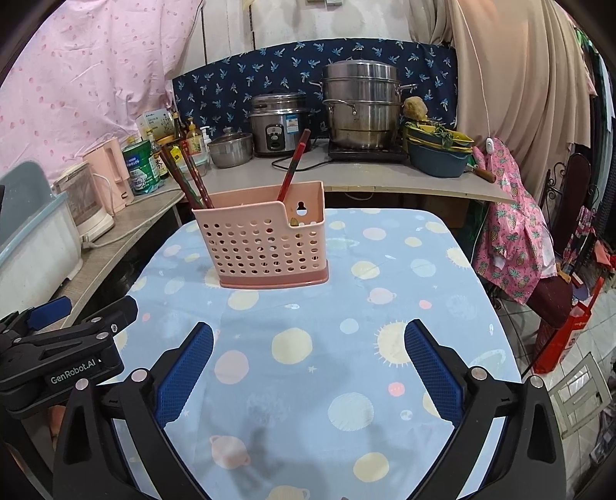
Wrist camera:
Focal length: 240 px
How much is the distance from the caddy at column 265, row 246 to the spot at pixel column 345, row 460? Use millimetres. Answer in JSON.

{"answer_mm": 288}

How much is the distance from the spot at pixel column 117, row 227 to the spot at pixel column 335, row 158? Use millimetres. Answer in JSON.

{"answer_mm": 731}

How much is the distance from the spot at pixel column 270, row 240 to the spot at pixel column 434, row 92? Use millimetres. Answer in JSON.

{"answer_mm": 1039}

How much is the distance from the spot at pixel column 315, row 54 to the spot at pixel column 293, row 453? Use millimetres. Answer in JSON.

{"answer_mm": 1270}

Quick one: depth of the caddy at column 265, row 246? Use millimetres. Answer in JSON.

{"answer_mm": 332}

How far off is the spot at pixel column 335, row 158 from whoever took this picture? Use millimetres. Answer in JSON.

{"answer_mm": 775}

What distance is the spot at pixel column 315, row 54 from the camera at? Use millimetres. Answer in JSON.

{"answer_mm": 781}

